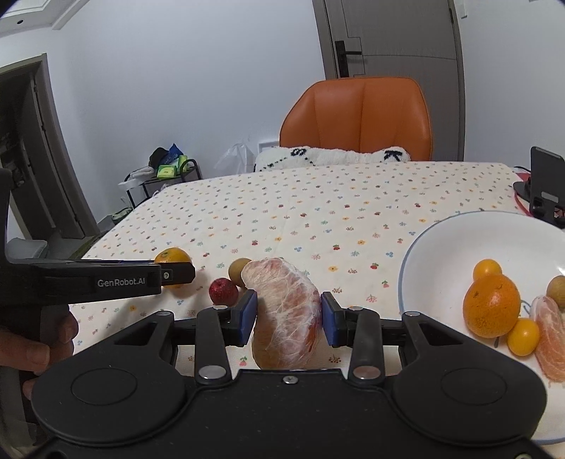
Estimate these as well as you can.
larger camera distance the spot at (85, 131) or the spot at (86, 312) - the spot at (85, 131)
dist the spot at (327, 438) to the spot at (255, 237) - 0.26 metres
camera range to the spot at (169, 128) - 1.71 metres
